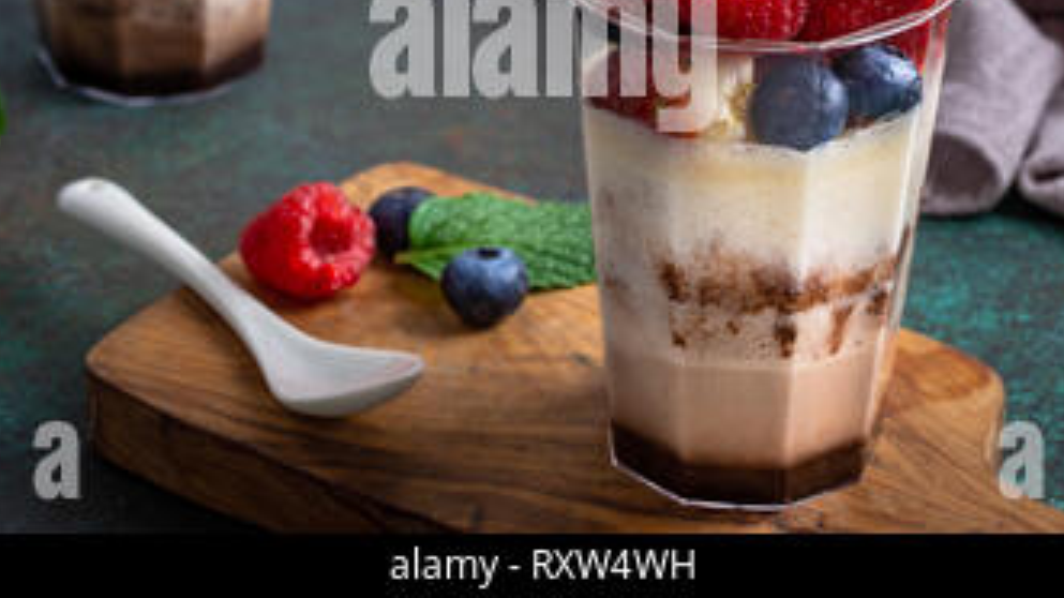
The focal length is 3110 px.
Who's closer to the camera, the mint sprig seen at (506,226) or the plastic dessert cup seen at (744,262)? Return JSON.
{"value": "plastic dessert cup"}
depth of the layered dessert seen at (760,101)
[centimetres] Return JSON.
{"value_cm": 50.9}
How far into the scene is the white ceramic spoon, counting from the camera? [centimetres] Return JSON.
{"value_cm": 60.0}
